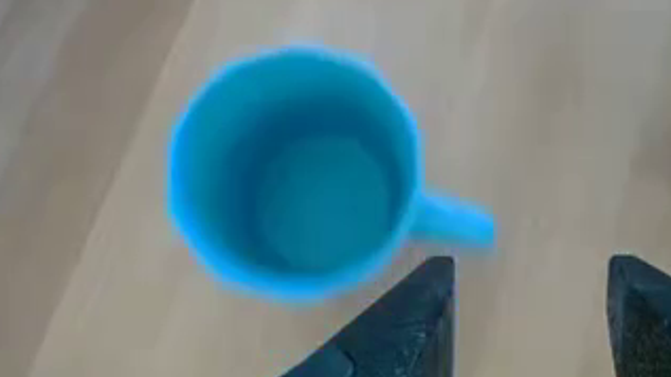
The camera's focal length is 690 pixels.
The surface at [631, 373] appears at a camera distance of 8.9 centimetres.
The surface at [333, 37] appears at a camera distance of 34.9 centimetres.
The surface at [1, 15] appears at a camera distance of 36.4 centimetres.
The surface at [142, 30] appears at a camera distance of 35.7 centimetres.
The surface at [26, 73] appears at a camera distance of 35.8 centimetres.
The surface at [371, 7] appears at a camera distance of 35.0 centimetres.
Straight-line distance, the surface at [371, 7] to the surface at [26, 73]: 16.8 centimetres.
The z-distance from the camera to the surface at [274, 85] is 26.4 centimetres.
